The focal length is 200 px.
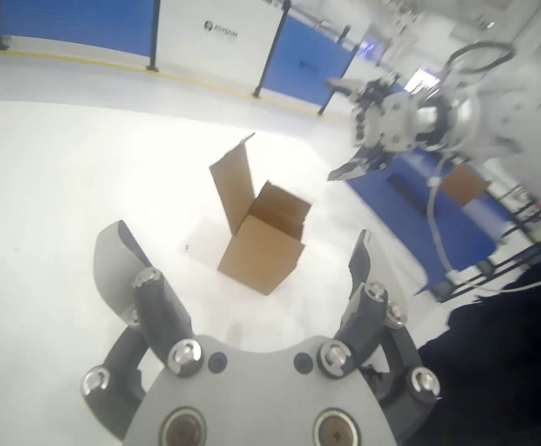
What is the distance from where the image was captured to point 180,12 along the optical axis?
2.062 meters

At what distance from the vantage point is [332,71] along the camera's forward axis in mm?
3205

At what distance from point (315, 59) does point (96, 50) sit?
2.870 m

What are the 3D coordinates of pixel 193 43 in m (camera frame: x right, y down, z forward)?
(-0.853, -2.195, 2.354)

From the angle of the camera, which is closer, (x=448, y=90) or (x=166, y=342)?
(x=166, y=342)

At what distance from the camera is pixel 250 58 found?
2730 millimetres

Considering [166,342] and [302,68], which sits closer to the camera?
[166,342]

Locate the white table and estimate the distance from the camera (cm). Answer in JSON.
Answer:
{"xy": [76, 169], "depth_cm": 30.0}

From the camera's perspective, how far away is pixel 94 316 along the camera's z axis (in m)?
0.194

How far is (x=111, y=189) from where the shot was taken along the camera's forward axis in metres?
0.302

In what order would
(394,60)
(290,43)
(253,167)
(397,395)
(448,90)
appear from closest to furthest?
(397,395)
(448,90)
(253,167)
(290,43)
(394,60)

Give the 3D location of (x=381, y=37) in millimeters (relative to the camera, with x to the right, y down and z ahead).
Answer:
(2871, -4492, 4538)

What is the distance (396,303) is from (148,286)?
10.1 centimetres

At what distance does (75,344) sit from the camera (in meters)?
0.174

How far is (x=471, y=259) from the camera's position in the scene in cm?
41.2

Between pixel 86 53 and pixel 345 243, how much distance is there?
3278 millimetres

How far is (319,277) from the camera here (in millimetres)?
341

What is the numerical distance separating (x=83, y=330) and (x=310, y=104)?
13.654 feet
